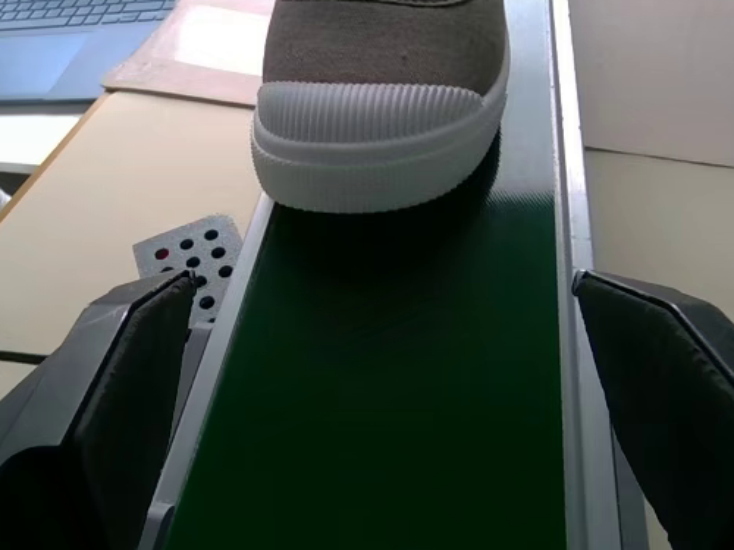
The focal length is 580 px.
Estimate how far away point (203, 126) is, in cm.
31.2
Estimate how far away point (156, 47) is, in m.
0.350
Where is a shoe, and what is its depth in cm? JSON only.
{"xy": [383, 91], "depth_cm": 14.7}
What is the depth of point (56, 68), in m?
0.488
